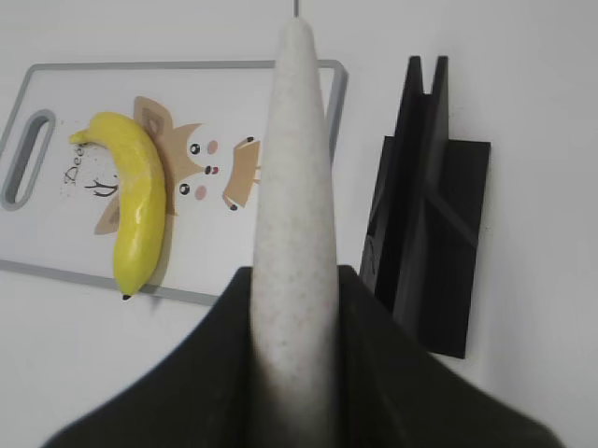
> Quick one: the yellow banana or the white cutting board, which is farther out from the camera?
The white cutting board
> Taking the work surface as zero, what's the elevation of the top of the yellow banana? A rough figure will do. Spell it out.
Four centimetres
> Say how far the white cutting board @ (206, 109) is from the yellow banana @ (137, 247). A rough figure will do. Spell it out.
Fourteen centimetres
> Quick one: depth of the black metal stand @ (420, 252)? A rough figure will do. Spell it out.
Twenty-four centimetres
